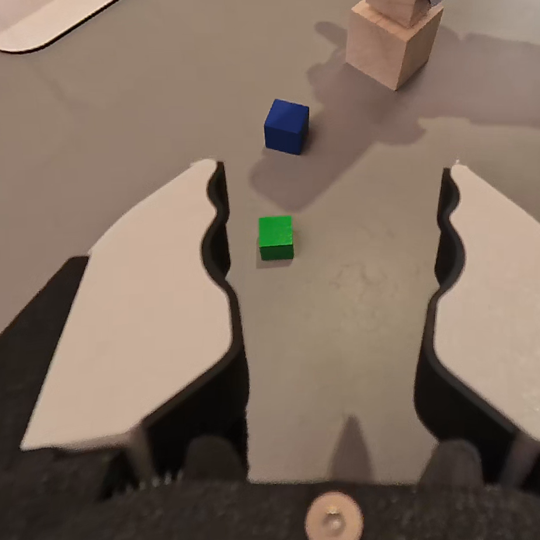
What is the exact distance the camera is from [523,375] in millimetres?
68

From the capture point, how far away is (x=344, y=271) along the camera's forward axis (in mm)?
290

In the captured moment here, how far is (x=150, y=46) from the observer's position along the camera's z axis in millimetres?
375

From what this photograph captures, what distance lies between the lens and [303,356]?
0.274 metres

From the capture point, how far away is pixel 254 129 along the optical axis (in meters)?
0.337

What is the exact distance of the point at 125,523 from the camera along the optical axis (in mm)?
56

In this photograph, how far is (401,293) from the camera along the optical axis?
282 millimetres
